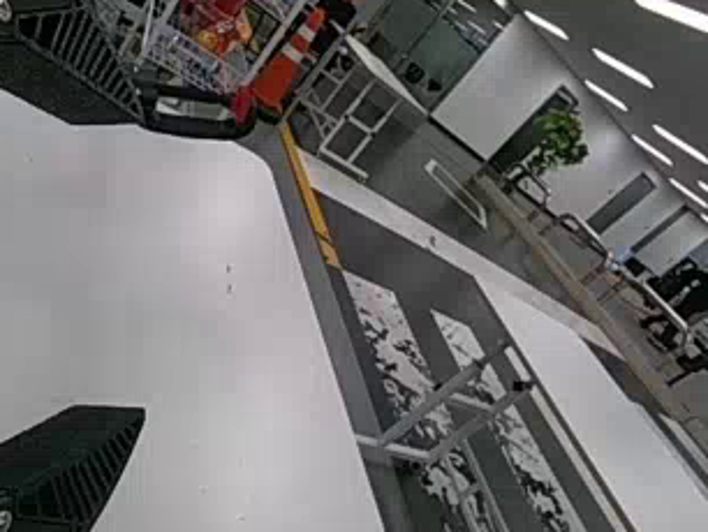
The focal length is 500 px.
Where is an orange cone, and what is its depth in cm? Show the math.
Pixel: (274, 82)
Edge pixels: (264, 103), (301, 26)
Apparent size = sqrt((301 - 264)**2 + (103 - 26)**2) = 85 px
Real size ~ 55.0 cm
Distance = focal length * real size / apparent size = 500 * 55.0 / 85 = 323.5 cm
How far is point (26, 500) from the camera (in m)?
0.12
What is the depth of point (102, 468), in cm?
15.1
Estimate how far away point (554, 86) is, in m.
6.79
